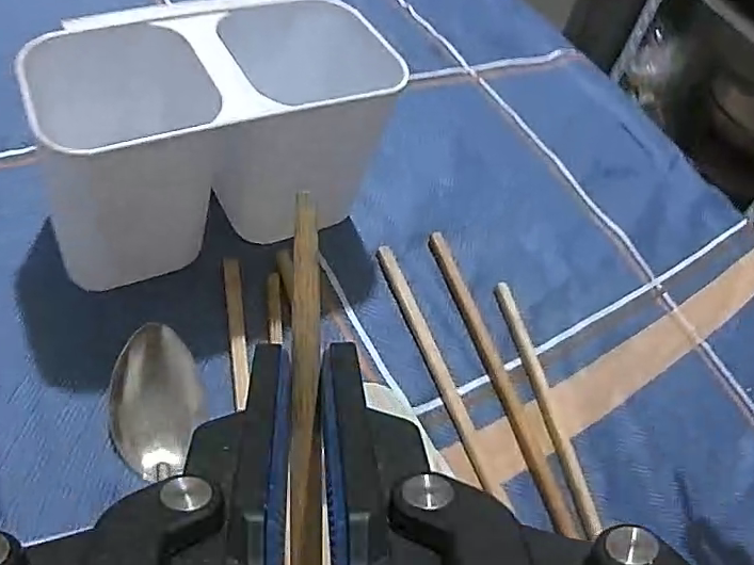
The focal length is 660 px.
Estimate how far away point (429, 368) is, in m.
0.28
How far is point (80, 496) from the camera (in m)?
0.21
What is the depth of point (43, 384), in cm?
24.2
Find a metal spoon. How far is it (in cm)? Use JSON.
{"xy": [153, 385], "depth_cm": 23.5}
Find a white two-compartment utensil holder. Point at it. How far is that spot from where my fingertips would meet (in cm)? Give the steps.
Where the fingertips would meet: pixel (306, 364), depth ≈ 13.1 cm
White two-compartment utensil holder: pixel (254, 101), depth ≈ 24.3 cm
Forward = object depth - fingertip depth = 24.3 - 13.1 = 11.2 cm
Right of the fingertips ≈ -2.0 cm
Down from the fingertips ≈ -6.9 cm
Distance = sqrt(forward^2 + right^2 + down^2) = sqrt(11.2^2 + (-2.0)^2 + (-6.9)^2) = 13.3 cm
